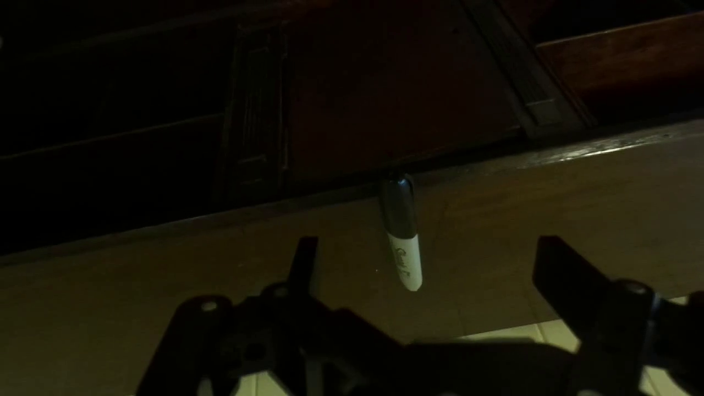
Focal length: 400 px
What's the distance from my viewpoint to the spot at pixel [520, 227], in inches? Leave out the unit.
=> 11.0
If I'm looking through this camera, how far away is the spot at pixel [543, 223], in inches? Leave out the unit.
=> 11.0
If you stretched a string from the spot at pixel [492, 226] straight to the spot at pixel [520, 227], how long would it be, in inches? Leave out the unit.
=> 0.9
how far away is the spot at pixel [368, 103] from the camera in this shot
Measure in inches. Leave out the unit.
=> 11.4
Pick the nearer of the spot at pixel [302, 213] and the spot at pixel [311, 87].
=> spot at pixel [302, 213]
